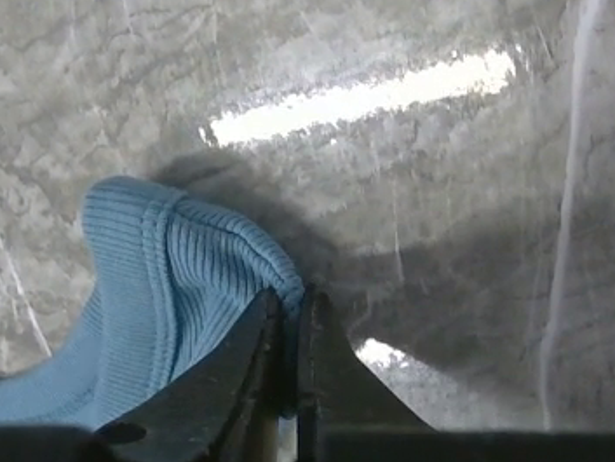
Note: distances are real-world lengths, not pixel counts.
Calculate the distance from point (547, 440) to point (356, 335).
About 11.9 centimetres.
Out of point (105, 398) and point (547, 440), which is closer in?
Point (547, 440).
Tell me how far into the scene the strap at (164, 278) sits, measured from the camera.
About 16.1 centimetres.
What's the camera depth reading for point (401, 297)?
About 14.4 centimetres.
